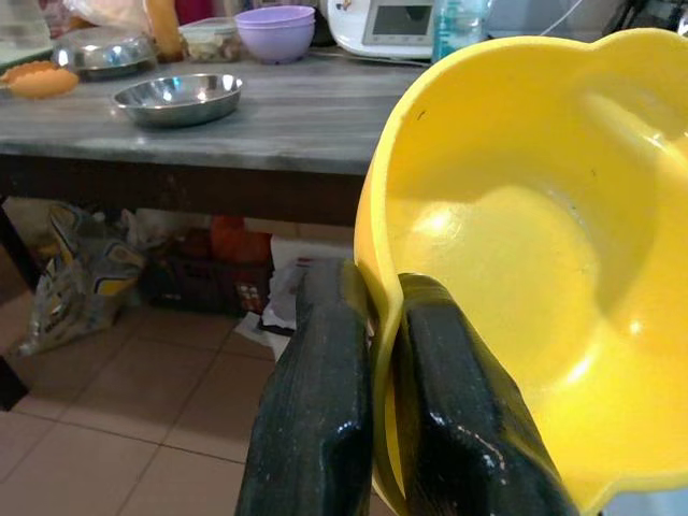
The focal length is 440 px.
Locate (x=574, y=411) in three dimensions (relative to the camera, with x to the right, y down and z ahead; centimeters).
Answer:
(7.2, 4.9, 13.9)

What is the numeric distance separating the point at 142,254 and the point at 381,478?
1266 mm

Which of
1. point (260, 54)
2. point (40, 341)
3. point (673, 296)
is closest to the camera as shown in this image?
point (673, 296)

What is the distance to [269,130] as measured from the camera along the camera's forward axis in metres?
0.494

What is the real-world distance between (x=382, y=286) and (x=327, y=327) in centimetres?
1.5

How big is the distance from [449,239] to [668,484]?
84 mm

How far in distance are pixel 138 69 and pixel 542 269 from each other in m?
0.825

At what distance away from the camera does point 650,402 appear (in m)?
0.133

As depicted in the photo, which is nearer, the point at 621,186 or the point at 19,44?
the point at 621,186

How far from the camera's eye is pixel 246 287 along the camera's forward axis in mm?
1231

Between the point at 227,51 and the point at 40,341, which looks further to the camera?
the point at 40,341

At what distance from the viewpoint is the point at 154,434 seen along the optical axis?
992 millimetres

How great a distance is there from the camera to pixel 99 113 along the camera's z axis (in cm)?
57.1

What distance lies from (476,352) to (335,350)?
2.2 cm

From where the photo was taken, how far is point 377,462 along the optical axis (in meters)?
0.075

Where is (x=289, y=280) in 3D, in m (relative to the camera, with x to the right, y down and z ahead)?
(-0.133, 0.053, 1.004)

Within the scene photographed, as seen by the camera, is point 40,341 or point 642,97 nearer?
point 642,97

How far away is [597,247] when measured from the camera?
0.512 feet

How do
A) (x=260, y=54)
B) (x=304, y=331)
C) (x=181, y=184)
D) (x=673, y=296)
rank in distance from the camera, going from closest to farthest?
1. (x=304, y=331)
2. (x=673, y=296)
3. (x=181, y=184)
4. (x=260, y=54)

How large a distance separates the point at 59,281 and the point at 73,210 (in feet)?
0.638

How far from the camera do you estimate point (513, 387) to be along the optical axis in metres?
0.065

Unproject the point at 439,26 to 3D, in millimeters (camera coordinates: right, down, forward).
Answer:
(120, -304, 576)

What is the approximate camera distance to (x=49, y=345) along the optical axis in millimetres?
1205
